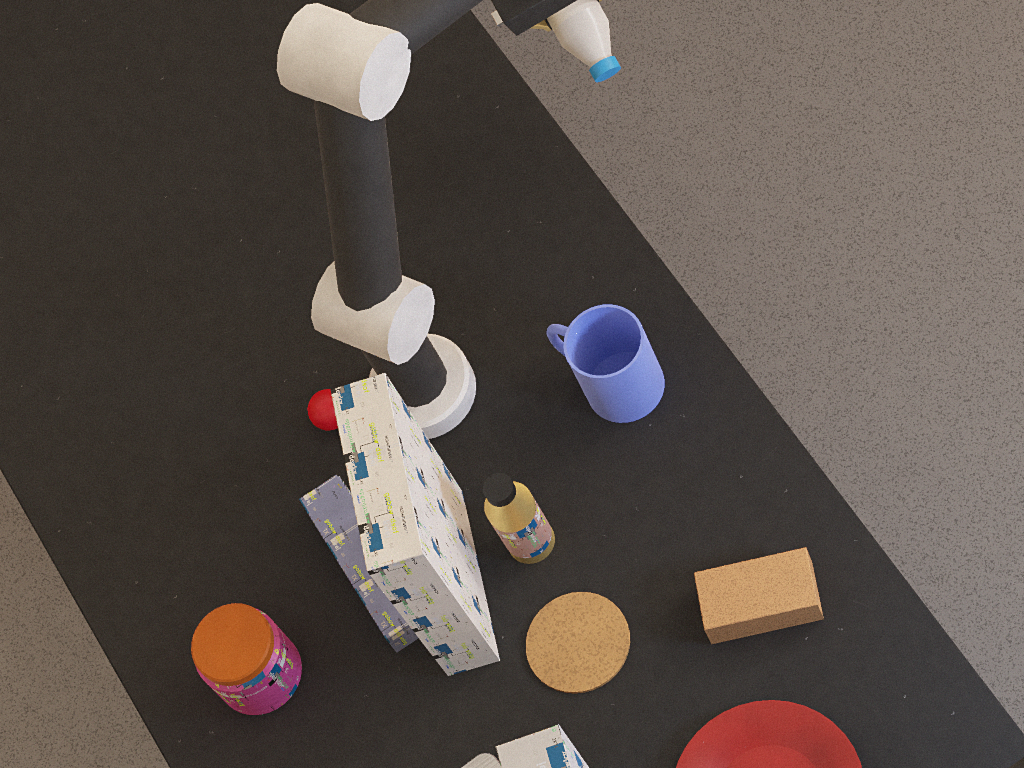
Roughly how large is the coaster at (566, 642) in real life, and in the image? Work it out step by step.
Physical span ≈ 10.3 cm
Opposite edges: (526, 642), (629, 642)
Span in the image = 629 − 526 = 103 px
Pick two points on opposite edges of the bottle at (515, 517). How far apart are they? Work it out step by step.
Physical span ≈ 4.7 cm
Opposite edges: (496, 530), (537, 504)
Span in the image = √((537 − 496)² + (530 − 504)²) = 49 px
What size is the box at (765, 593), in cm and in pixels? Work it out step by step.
Physical span ≈ 11.2 cm
Opposite edges: (700, 608), (815, 583)
Span in the image = √((815 − 700)² + (608 − 583)²) = 118 px
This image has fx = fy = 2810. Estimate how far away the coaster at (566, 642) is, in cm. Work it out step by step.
Depth = focal length × physical span ÷ span in the image = 2810 × 10.3 ÷ 103 = 281.0 cm
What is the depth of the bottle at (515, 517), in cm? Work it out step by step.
Depth = focal length × physical span ÷ span in the image = 2810 × 4.7 ÷ 49 = 269.5 cm
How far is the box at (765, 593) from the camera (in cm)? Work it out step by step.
Depth = focal length × physical span ÷ span in the image = 2810 × 11.2 ÷ 118 = 266.7 cm
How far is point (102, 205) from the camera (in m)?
3.12
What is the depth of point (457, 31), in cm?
310.5
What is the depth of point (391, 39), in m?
2.50
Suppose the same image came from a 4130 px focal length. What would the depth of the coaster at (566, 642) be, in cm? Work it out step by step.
Depth = focal length × physical span ÷ span in the image = 4130 × 10.3 ÷ 103 = 413.0 cm
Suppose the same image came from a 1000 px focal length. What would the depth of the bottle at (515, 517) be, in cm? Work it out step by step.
Depth = focal length × physical span ÷ span in the image = 1000 × 4.7 ÷ 49 = 95.9 cm
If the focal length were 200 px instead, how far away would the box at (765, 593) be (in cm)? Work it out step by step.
Depth = focal length × physical span ÷ span in the image = 200 × 11.2 ÷ 118 = 19.0 cm
